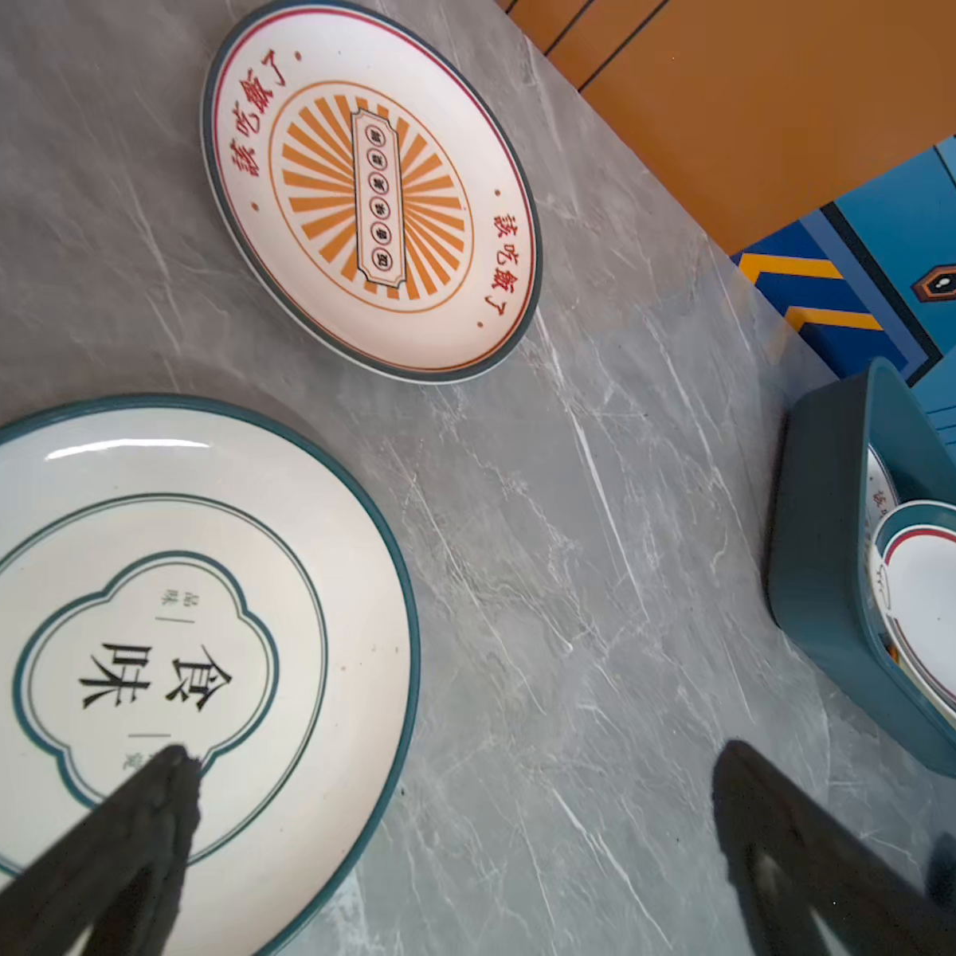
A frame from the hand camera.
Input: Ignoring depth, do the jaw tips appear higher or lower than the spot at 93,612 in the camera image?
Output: lower
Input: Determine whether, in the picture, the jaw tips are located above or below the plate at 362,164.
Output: below
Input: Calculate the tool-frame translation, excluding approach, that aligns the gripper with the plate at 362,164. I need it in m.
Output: left: 0.04, up: 0.10
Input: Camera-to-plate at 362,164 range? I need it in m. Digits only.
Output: 0.27
